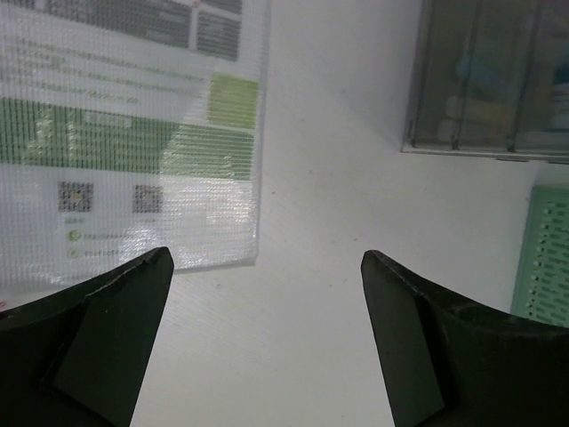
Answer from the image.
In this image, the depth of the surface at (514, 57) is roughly 28.4 centimeters.
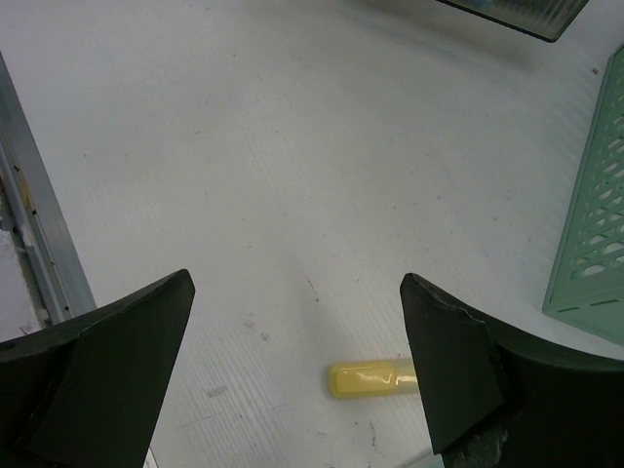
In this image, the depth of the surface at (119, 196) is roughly 32.7 centimeters.
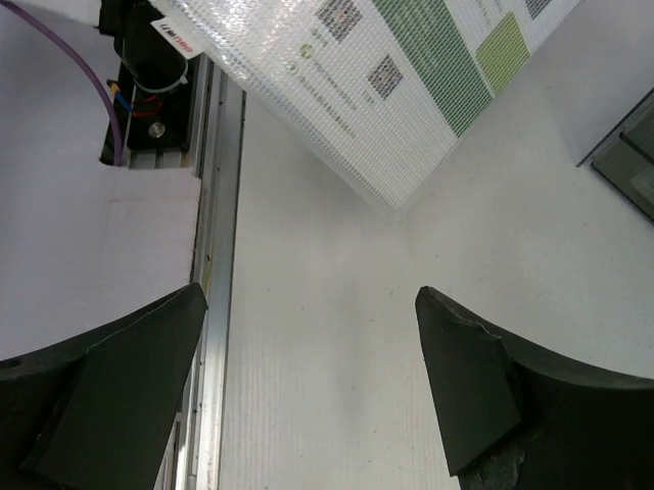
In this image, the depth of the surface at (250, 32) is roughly 20.1 centimeters.
